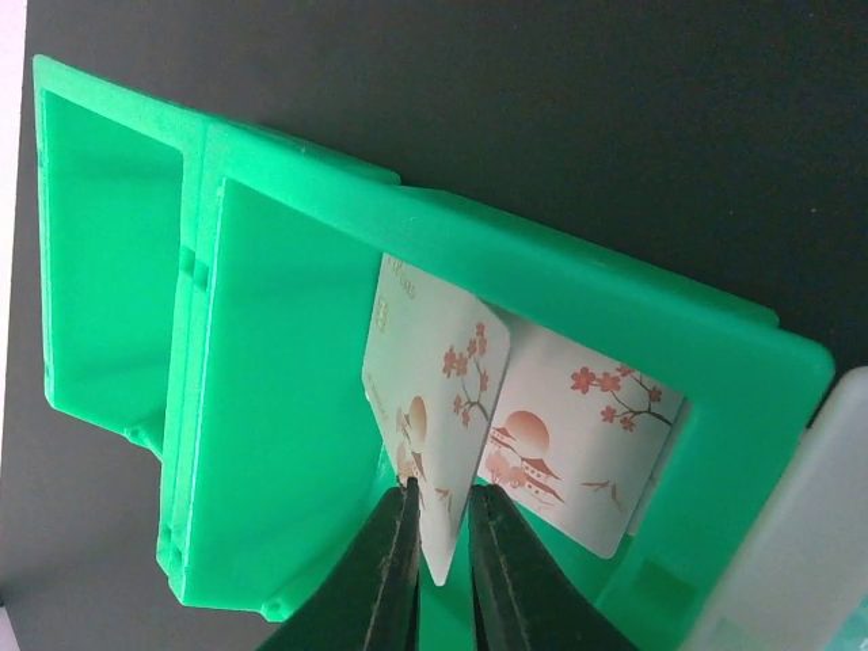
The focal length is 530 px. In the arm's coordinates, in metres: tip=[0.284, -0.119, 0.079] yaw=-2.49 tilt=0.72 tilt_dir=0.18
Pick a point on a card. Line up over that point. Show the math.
Card: at (438, 346)
Going straight down, the gripper lands at: (463, 499)
Gap right in the image ≈ -0.016 m
Gap up in the image ≈ 0.026 m
Image right, in the arm's axes = (cos(yaw), sin(yaw)) = (cos(-2.49), sin(-2.49)) = (-0.795, -0.606)
Image up, in the arm's axes = (-sin(yaw), cos(yaw)) = (0.606, -0.795)
Move = gap right * image right + gap up * image up = -0.016 * (-0.795, -0.606) + 0.026 * (0.606, -0.795) = (0.028, -0.011) m
New position = tip + move = (0.284, -0.119) + (0.028, -0.011) = (0.312, -0.130) m
Distance to move = sqrt(0.028^2 + (-0.011)^2) = 0.030 m
Already lined up (within 0.02 m)? 0.030 >= 0.02, so no
